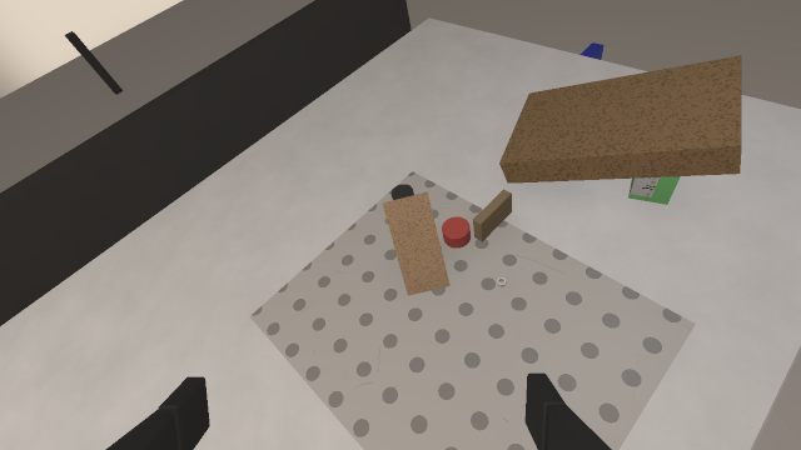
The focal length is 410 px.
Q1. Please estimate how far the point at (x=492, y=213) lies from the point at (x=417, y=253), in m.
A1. roughly 0.10 m

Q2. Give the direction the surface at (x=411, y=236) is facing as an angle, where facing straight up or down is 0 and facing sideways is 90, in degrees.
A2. roughly 57°

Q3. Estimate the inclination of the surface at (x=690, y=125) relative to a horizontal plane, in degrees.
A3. roughly 18°

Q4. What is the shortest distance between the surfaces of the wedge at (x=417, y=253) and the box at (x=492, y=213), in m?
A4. roughly 0.05 m

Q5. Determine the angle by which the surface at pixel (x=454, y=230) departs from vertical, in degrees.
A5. roughly 89°

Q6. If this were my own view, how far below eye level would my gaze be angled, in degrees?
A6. roughly 50°

